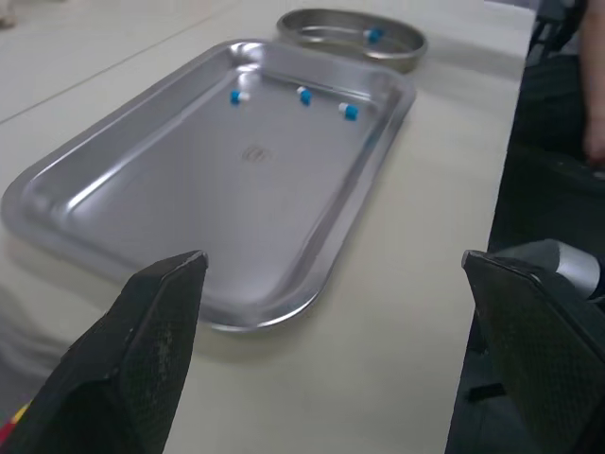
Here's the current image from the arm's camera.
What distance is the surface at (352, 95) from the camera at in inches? 14.6
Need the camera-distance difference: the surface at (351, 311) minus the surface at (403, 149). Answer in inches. -4.2
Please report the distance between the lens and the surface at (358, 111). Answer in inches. 13.9
